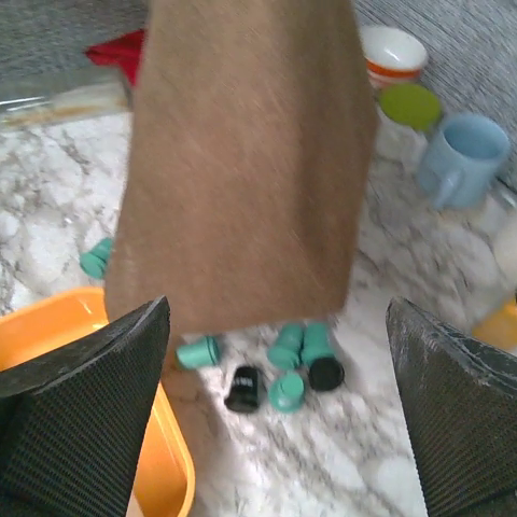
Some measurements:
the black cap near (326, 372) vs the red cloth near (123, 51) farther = the red cloth
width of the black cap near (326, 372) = 3.4 cm
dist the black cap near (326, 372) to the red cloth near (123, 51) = 57.2 cm
